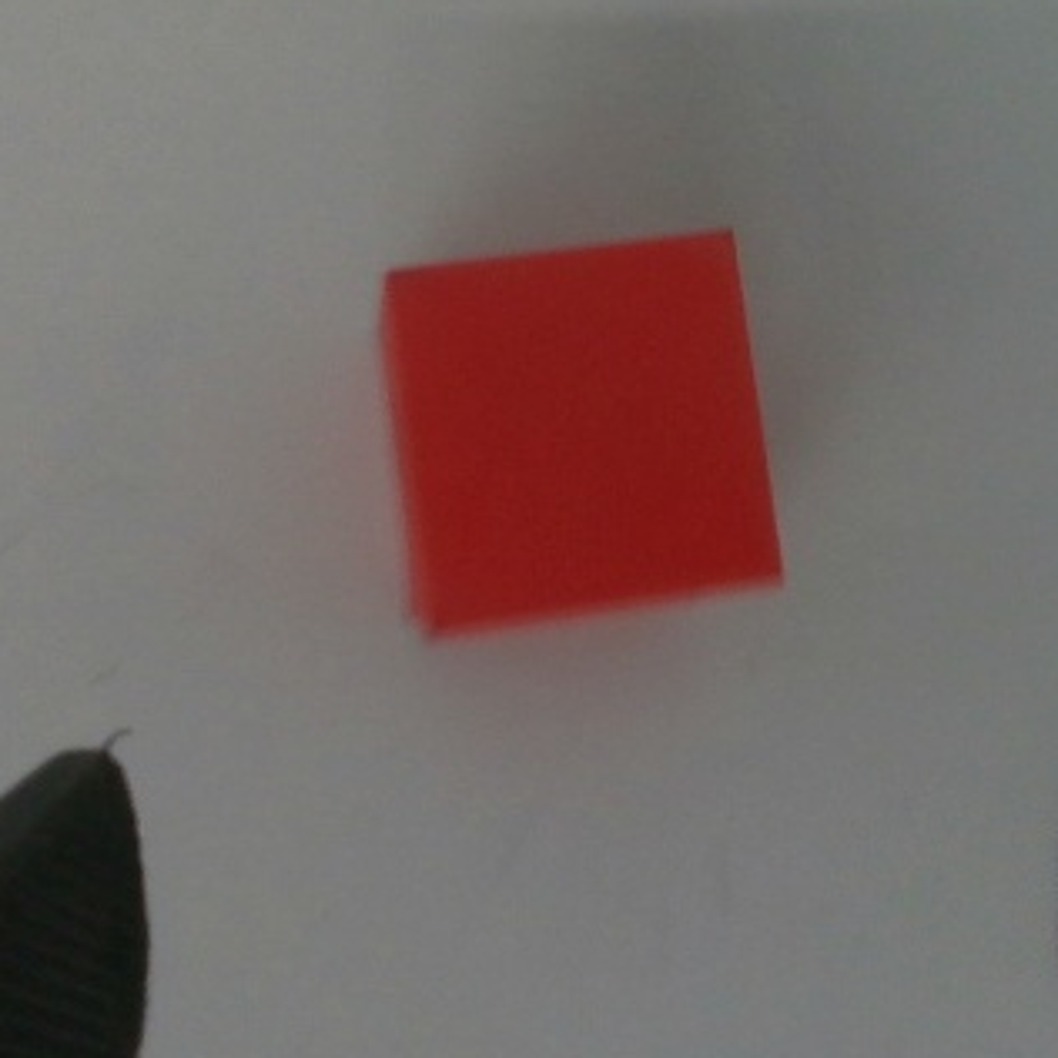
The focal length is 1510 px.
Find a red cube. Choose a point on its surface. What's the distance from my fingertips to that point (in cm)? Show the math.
Where the fingertips would meet: pixel (619, 827), depth ≈ 11.9 cm
Red cube: pixel (567, 353), depth ≈ 21.0 cm
Ahead = object depth − fingertip depth = 21.0 − 11.9 = 9.1 cm
Right of the fingertips ≈ -0.4 cm
Down from the fingertips ≈ -4.4 cm
Distance = √(ahead² + right² + down²) = √(9.1² + (-0.4)² + (-4.4)²) = 10.1 cm
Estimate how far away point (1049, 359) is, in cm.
27.3
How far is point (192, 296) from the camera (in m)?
0.25
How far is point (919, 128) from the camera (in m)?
0.27
